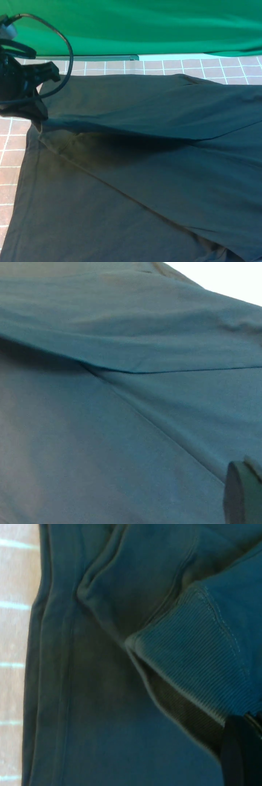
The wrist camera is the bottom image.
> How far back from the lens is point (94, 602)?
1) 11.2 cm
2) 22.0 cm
2)
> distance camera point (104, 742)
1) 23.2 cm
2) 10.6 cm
1)
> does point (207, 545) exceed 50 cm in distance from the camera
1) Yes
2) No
2)
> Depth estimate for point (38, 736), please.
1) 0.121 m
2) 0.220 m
2)
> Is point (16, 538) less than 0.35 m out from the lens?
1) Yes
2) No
1)
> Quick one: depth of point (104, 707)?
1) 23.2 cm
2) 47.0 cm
1)
